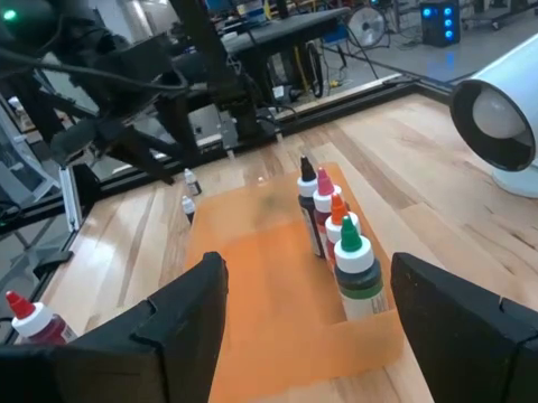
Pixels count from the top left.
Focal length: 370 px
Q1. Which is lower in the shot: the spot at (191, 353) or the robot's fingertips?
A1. the spot at (191, 353)

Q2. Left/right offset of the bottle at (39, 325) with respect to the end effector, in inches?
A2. left: 8.4 inches

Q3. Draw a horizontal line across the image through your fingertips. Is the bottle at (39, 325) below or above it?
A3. below

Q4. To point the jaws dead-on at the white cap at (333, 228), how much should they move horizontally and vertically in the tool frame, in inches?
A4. right: 1.4 inches, then down: 2.6 inches

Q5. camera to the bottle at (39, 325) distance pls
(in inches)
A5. 12.2 inches

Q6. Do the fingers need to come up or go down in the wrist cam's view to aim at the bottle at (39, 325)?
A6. down

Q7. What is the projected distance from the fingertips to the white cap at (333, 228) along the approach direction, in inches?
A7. 6.8 inches

